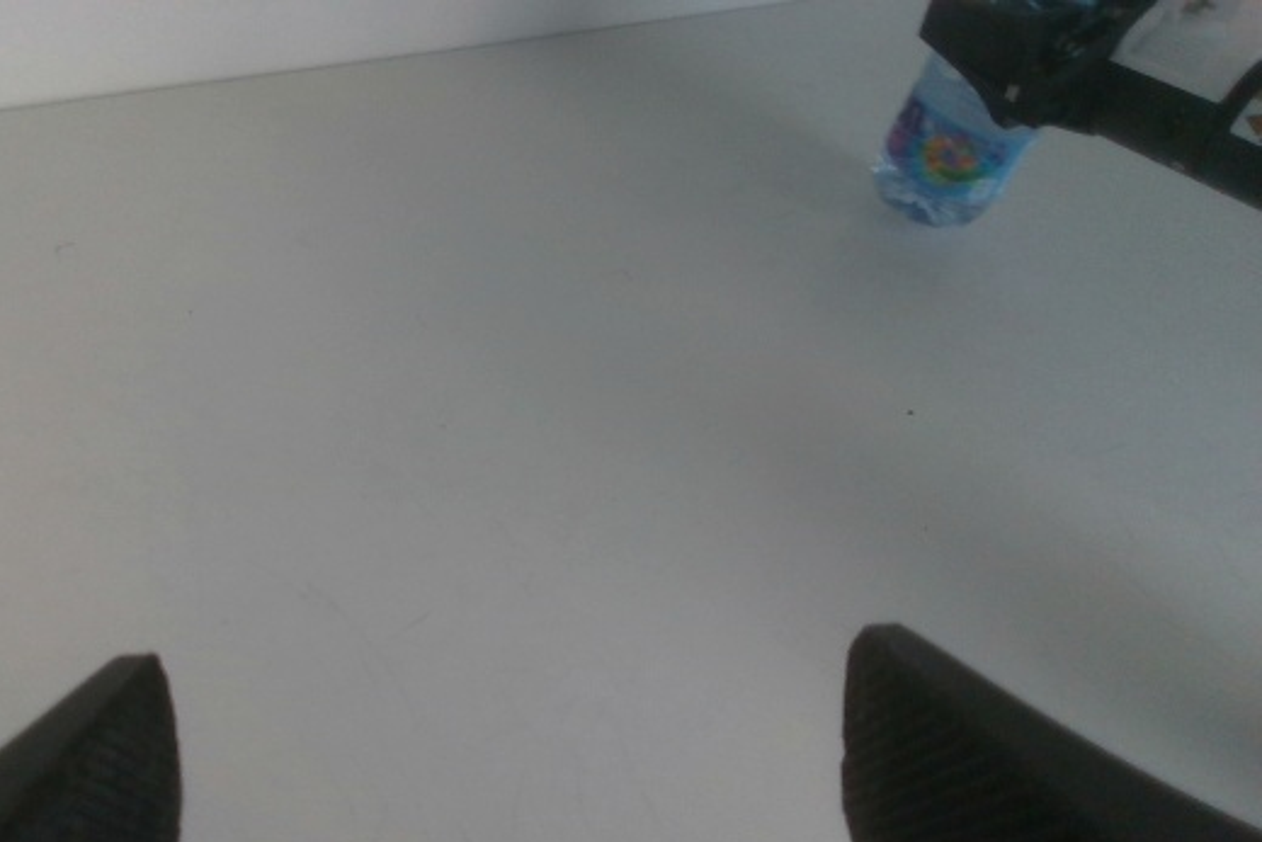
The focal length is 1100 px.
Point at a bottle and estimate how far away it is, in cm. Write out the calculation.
Position in the image: (952, 149)
Endpoints: (896, 118), (1004, 187)
Span in pixels = √((1004 - 896)² + (187 - 118)²) = 128 px
True span ≈ 6.5 cm
Depth = focal length · true span / span in pixels = 1100 · 6.5 / 128 = 55.9 cm
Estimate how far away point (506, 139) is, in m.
0.635
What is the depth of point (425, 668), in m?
0.402
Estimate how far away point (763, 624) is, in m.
0.430
